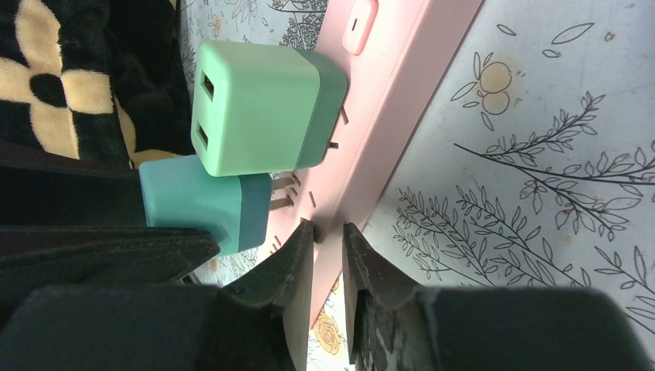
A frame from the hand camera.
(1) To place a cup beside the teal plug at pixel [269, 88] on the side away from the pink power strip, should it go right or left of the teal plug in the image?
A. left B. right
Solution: A. left
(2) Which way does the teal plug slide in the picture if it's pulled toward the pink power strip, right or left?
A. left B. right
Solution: B. right
